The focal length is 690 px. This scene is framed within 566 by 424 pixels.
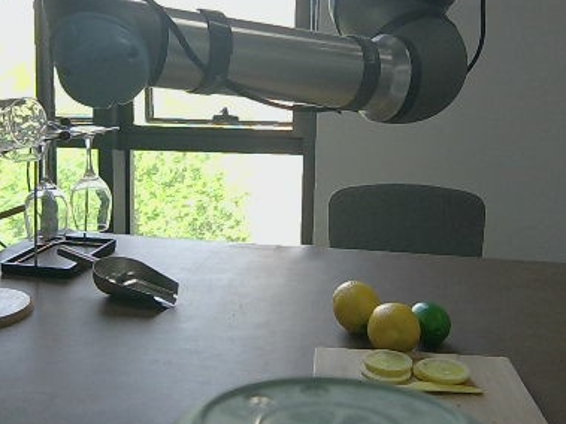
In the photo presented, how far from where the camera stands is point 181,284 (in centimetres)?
118.5

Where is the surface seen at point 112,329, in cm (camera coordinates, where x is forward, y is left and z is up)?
(98.3, 23.9, -16.4)

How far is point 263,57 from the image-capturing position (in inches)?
25.40

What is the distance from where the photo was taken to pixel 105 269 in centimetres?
112.1

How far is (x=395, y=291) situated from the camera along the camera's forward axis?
1178 millimetres

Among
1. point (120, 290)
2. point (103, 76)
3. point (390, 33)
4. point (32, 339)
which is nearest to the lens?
point (103, 76)

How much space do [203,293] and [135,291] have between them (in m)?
0.12

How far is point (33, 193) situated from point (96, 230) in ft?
0.83

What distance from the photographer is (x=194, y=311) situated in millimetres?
1066

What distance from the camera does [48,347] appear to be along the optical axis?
92.0 centimetres

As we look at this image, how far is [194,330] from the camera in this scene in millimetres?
985

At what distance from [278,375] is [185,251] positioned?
59.1 centimetres

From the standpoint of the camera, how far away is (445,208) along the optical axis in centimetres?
198.7

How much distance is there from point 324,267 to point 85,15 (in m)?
0.82

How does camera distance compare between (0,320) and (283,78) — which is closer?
(283,78)

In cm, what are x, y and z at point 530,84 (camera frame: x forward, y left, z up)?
(238.1, -84.9, 43.8)

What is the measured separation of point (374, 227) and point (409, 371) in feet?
3.99

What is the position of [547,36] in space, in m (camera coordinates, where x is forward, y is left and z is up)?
(2.340, -0.894, 0.594)

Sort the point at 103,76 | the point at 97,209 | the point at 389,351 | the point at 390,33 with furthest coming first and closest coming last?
the point at 97,209, the point at 389,351, the point at 390,33, the point at 103,76

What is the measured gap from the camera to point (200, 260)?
4.365 feet

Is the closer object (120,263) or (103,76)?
(103,76)

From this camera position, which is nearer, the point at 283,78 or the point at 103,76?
the point at 103,76

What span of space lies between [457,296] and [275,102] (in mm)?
608
